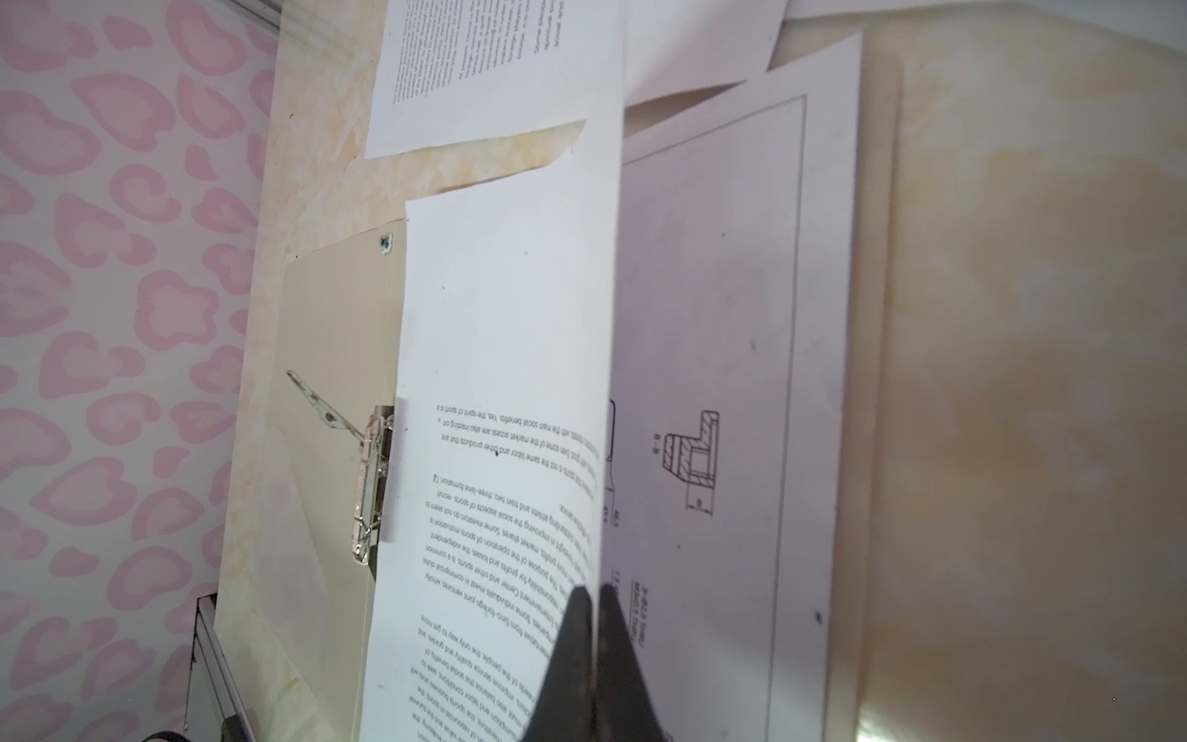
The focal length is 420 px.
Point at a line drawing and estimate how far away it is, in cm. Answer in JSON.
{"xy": [690, 454], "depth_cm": 12.6}
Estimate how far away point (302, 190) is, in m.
0.394
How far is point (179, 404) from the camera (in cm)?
52.2
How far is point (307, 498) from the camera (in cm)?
32.6
